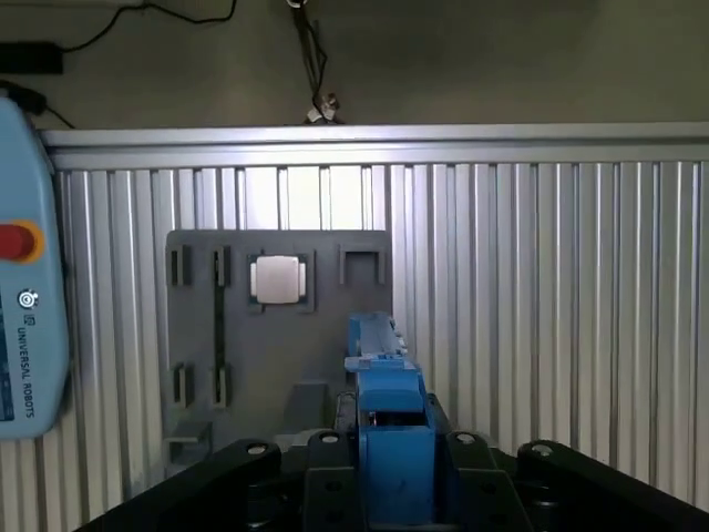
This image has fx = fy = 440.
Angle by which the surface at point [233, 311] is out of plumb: 89 deg
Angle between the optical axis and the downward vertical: 2 deg
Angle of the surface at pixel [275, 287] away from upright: 88 deg
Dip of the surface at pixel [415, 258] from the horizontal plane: 0 deg
